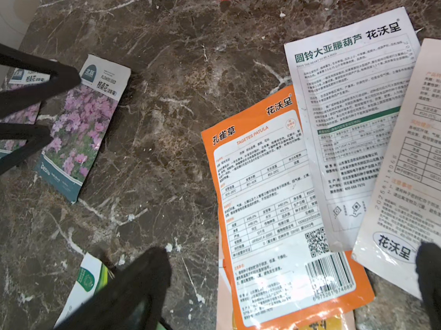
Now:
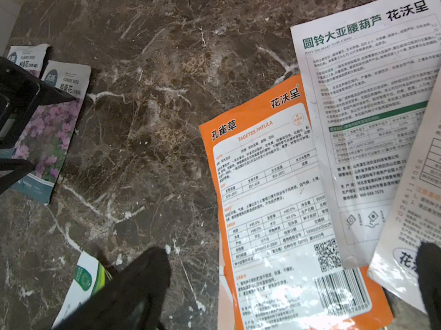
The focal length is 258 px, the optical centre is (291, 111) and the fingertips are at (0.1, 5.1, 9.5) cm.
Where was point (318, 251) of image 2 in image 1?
[308, 239]
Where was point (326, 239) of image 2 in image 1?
[315, 228]
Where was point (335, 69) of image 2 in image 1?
[323, 80]
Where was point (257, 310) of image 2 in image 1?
[254, 296]
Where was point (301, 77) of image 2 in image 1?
[293, 87]
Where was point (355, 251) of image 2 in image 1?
[341, 237]
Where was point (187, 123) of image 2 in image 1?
[190, 130]
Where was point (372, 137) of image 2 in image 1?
[354, 138]
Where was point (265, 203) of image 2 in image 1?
[261, 198]
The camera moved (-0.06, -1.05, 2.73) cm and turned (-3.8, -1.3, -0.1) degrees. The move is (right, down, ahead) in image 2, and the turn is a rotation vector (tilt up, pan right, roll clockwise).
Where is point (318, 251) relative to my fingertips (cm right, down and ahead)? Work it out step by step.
In image 1: (308, 239)
Lens distortion: small
Without the rotation = (308, 239) rotated by (3.8, 1.3, 0.1) degrees = (313, 219)
Parallax in y = 219 − 251 = -32 px
Pixels from centre = 219 − 111 = 108 px
Depth = (focal length × move down − pixels from centre × move ahead) ÷ parallax = (258 × (-1.05) − 108 × 2.73) ÷ (-32) = (-270.9 − 294.84) ÷ (-32) = -565.74 ÷ (-32) = 17.7 cm
Right of the camera ≈ 1.8 cm
Down from the camera ≈ 9.0 cm
Offset = (right, down, depth) − fingertips = (1.8, 9.0, 17.7) − (0.1, 5.1, 9.5) = (1.7, 3.9, 8.2) cm
Would the fingertips close on that exact spot? no
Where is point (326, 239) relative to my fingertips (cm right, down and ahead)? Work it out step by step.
In image 1: (315, 228)
Lens distortion: small
Without the rotation = (315, 228) rotated by (3.8, 1.3, 0.1) degrees = (320, 208)
Parallax in y = 208 − 239 = -31 px
Pixels from centre = 208 − 111 = 97 px
Depth = (focal length × move down − pixels from centre × move ahead) ÷ parallax = (258 × (-1.05) − 97 × 2.73) ÷ (-31) = (-270.9 − 264.81) ÷ (-31) = -535.71 ÷ (-31) = 17.3 cm
Right of the camera ≈ 2.3 cm
Down from the camera ≈ 8.0 cm
Offset = (right, down, depth) − fingertips = (2.3, 8.0, 17.3) − (0.1, 5.1, 9.5) = (2.2, 2.9, 7.8) cm
Would the fingertips close on that exact spot? no
